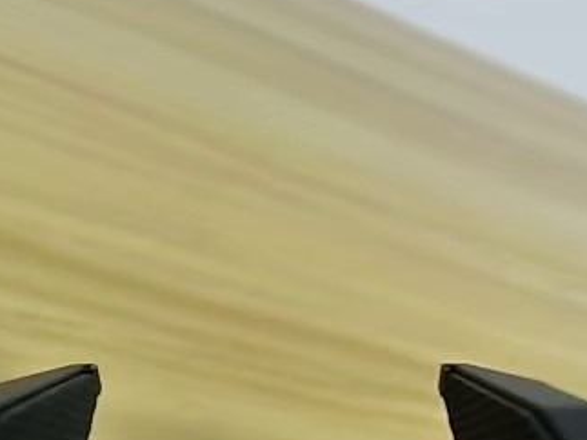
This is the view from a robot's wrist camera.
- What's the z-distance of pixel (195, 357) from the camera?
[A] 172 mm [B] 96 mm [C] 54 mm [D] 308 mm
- A
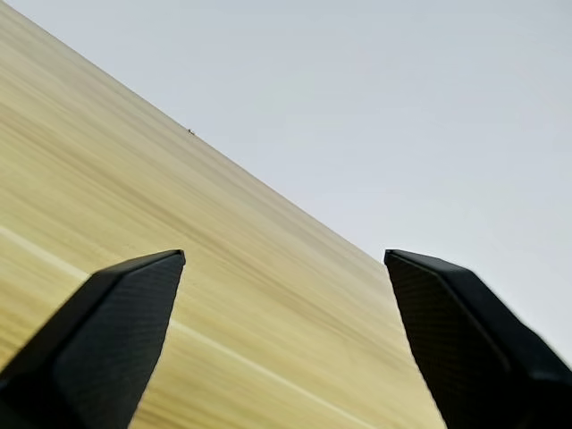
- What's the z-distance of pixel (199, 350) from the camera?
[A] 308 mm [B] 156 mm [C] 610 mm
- B
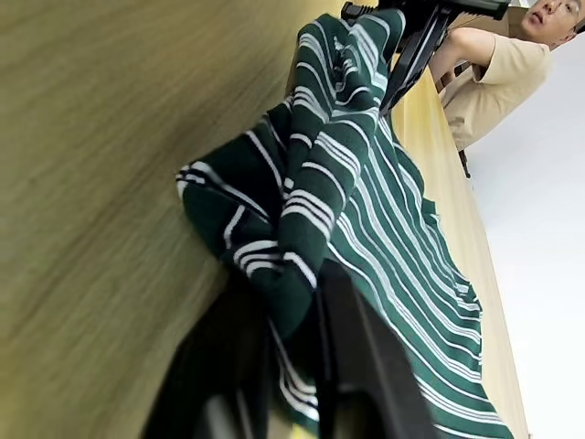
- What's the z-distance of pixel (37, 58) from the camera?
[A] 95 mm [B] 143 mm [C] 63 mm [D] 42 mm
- C
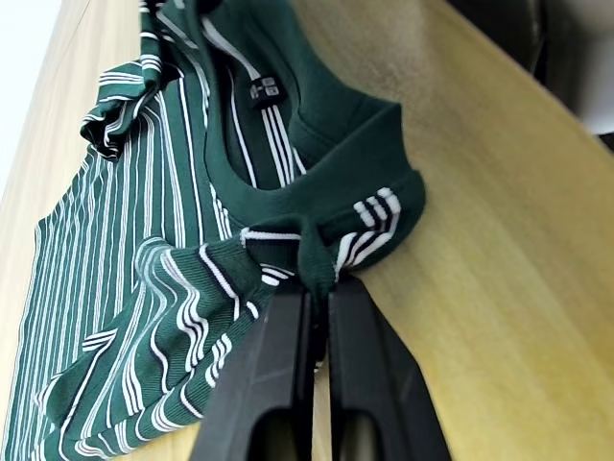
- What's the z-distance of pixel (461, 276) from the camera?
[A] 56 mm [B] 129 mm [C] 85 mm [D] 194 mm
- C
